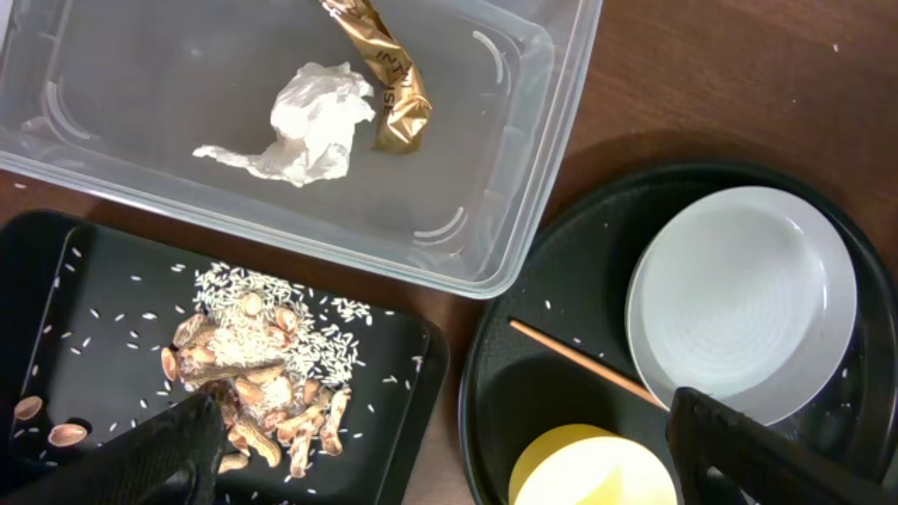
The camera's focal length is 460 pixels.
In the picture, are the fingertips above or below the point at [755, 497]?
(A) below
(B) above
B
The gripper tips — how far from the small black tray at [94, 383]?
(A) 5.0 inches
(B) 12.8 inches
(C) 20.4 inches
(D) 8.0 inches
B
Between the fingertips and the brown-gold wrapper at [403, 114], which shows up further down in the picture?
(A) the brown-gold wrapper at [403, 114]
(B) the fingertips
B
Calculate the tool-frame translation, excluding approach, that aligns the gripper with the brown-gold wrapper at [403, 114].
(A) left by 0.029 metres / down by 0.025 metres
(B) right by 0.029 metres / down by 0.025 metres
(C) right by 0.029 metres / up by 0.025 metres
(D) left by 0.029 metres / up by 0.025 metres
D
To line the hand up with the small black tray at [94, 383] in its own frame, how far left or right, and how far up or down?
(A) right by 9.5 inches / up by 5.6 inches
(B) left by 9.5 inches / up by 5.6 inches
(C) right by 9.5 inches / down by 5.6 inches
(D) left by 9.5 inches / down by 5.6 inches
D
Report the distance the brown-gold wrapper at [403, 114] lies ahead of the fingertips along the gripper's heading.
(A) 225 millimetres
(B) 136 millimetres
A
